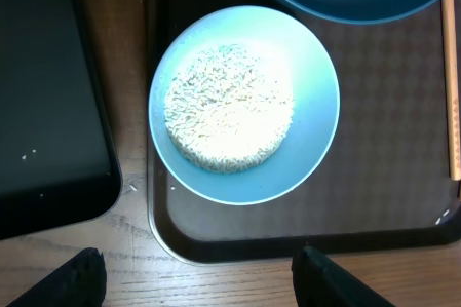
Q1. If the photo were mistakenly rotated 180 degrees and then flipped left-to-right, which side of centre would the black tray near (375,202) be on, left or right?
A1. right

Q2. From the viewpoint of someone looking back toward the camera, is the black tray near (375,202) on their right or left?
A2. left

